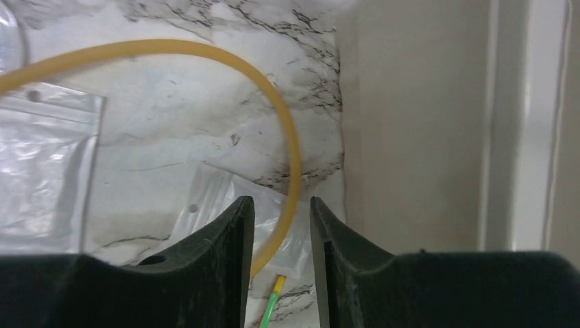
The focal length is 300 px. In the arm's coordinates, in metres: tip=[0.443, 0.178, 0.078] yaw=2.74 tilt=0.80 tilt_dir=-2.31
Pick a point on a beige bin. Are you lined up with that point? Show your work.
Beige bin: pixel (410, 137)
Spot straight below the gripper: (257, 184)
Gap right in the picture ≈ 0.051 m
Gap up in the picture ≈ 0.033 m
Picture right, in the arm's axes = (cos(yaw), sin(yaw)) = (cos(2.74), sin(2.74)) = (-0.920, 0.391)
Picture up, in the arm's axes = (-sin(yaw), cos(yaw)) = (-0.391, -0.920)
Move = gap right · picture right + gap up · picture up = 0.051 · (-0.920, 0.391) + 0.033 · (-0.391, -0.920) = (-0.060, -0.010) m
Target = tip + move = (0.443, 0.178) + (-0.060, -0.010) = (0.383, 0.168) m
Distance to move = √((-0.060)² + (-0.010)²) = 0.061 m
Lined up (within 0.02 m)? 0.061 ≥ 0.02, so no
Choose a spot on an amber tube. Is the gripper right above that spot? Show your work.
Amber tube: pixel (295, 164)
Spot straight below the gripper: (257, 184)
Gap right in the picture ≈ 0.029 m
Gap up in the picture ≈ 0.012 m
Picture right, in the arm's axes = (cos(yaw), sin(yaw)) = (cos(2.74), sin(2.74)) = (-0.920, 0.391)
Picture up, in the arm's axes = (-sin(yaw), cos(yaw)) = (-0.391, -0.920)
Move = gap right · picture right + gap up · picture up = 0.029 · (-0.920, 0.391) + 0.012 · (-0.391, -0.920) = (-0.031, 0.000) m
Target = tip + move = (0.443, 0.178) + (-0.031, 0.000) = (0.412, 0.178) m
Distance to move = √((-0.031)² + 0.000²) = 0.031 m
Lined up (within 0.02 m)? 0.031 ≥ 0.02, so no
